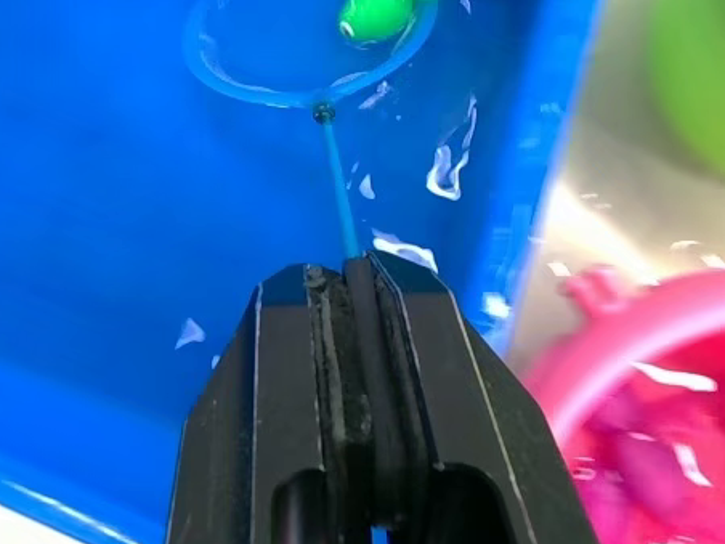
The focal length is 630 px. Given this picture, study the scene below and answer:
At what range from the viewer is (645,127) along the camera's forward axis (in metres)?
0.20

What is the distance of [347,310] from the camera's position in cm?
7.6

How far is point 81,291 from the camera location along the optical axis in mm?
185

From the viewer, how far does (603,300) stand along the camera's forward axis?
0.13 meters

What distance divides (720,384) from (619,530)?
4.6 centimetres

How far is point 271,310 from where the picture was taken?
0.07 m

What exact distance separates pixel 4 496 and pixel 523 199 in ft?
0.38

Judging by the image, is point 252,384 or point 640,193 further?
point 640,193

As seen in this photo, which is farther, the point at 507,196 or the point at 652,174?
the point at 652,174

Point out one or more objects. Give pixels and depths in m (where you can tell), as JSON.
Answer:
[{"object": "net", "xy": [313, 39]}, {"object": "blue tub", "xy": [39, 202], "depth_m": 0.192}]

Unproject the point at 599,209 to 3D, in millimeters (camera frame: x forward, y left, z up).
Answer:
(195, -71, 19)

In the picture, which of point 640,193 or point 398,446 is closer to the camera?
point 398,446

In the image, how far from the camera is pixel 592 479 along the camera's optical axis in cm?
17.2

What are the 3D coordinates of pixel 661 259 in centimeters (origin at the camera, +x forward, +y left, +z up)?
(19.3, -8.8, 0.4)

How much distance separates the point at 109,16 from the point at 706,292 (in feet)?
0.62

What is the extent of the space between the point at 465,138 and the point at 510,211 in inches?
2.64

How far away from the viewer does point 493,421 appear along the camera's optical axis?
6.2 centimetres

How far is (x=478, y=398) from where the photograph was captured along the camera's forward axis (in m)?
0.06
